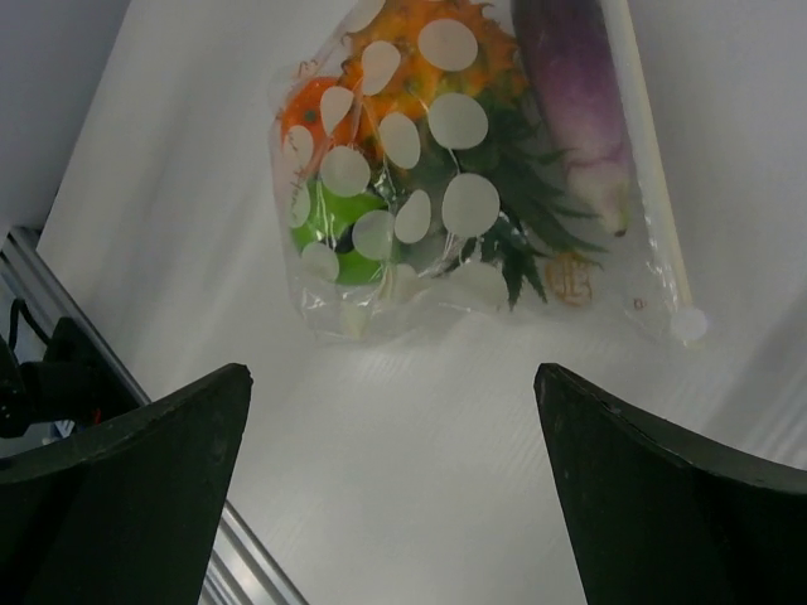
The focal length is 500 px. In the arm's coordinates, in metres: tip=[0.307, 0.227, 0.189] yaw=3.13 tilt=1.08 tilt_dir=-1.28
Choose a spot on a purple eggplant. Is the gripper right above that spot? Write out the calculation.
Purple eggplant: at (561, 34)
Spot straight below the gripper: (534, 372)
Gap right in the picture ≈ 0.035 m
Gap up in the picture ≈ 0.172 m
Picture right, in the arm's axes = (cos(yaw), sin(yaw)) = (cos(3.13), sin(3.13)) = (-1.000, 0.012)
Picture up, in the arm's axes = (-sin(yaw), cos(yaw)) = (-0.012, -1.000)
Move = gap right × picture right + gap up × picture up = 0.035 × (-1.000, 0.012) + 0.172 × (-0.012, -1.000) = (-0.037, -0.172) m
New position = tip + move = (0.307, 0.227) + (-0.037, -0.172) = (0.270, 0.055) m
Length of the move = √((-0.037)² + (-0.172)²) = 0.176 m
Lined up (within 0.02 m)? 0.176 ≥ 0.02, so no
